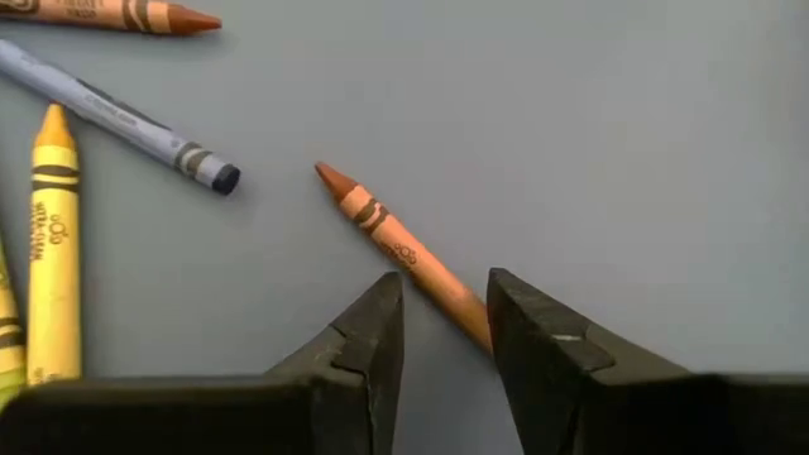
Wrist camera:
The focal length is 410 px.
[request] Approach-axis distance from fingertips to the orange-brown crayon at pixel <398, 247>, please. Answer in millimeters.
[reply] 6 mm.
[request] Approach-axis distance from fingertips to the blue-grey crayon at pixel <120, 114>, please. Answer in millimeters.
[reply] 13 mm.
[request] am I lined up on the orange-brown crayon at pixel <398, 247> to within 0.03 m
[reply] Yes.
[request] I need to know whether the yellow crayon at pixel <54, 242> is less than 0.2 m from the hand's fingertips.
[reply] Yes.
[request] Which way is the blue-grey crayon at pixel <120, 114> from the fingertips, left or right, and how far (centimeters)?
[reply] Left by 8.3 cm.
